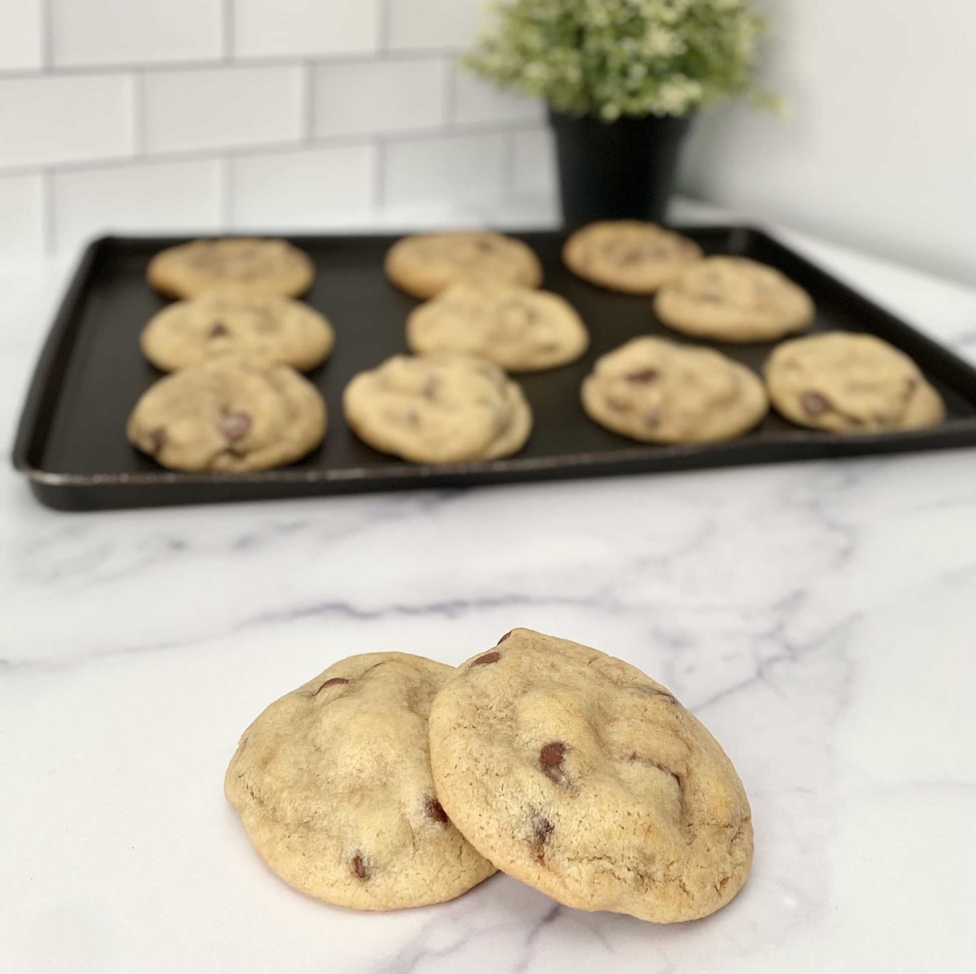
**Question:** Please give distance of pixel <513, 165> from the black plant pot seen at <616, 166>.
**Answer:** 0.15 metres

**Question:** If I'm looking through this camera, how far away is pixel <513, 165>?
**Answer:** 1.41 metres

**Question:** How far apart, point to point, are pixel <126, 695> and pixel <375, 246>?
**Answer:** 0.50 metres

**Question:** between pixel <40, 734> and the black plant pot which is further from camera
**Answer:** the black plant pot

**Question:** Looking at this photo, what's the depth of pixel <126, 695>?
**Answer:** 0.84 metres

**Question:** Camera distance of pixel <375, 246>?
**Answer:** 1.25 metres

